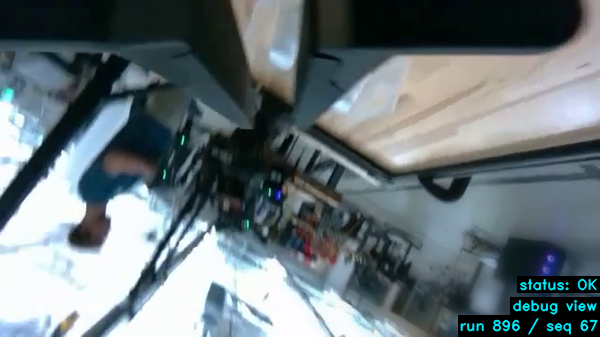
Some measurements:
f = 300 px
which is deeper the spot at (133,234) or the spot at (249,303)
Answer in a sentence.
It's the spot at (249,303).
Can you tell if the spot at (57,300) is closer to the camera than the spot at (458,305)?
Yes.
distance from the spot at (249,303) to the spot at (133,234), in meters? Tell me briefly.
Around 2.09 metres, point to point.
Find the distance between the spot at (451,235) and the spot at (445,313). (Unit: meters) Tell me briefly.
Estimated: 1.08 metres.
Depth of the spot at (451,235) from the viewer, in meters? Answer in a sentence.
The camera is 4.43 metres from the spot at (451,235).
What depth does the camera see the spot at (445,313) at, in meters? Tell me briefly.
Roughly 4.23 metres.
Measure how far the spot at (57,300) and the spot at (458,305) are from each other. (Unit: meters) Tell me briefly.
4.77 metres
